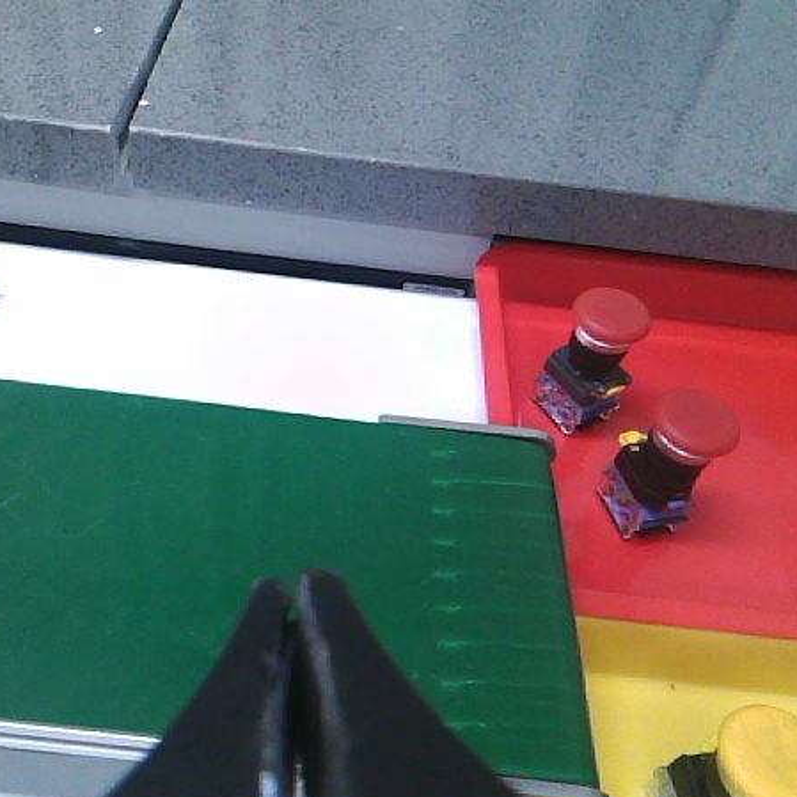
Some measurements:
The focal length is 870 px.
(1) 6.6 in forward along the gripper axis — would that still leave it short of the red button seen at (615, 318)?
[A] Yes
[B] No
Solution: A
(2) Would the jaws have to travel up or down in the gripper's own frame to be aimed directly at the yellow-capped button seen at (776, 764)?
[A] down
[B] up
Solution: A
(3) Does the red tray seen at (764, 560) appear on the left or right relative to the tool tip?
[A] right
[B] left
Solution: A
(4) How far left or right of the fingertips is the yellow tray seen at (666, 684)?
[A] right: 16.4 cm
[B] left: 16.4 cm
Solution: A
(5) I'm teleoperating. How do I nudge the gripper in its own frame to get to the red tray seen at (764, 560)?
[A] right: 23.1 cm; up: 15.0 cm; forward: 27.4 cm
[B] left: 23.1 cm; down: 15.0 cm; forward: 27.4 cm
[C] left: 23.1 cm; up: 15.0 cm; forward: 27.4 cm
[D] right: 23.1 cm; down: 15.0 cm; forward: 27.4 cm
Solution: D
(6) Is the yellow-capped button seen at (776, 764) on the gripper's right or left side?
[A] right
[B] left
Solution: A
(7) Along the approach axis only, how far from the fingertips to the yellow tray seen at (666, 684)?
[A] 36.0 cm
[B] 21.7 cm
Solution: B
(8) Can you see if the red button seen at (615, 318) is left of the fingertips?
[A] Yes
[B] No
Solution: B
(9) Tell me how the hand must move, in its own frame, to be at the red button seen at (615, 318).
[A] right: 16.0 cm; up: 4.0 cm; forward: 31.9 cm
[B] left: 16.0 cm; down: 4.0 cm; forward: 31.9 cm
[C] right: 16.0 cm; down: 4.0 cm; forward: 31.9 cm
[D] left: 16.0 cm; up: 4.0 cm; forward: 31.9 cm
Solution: C
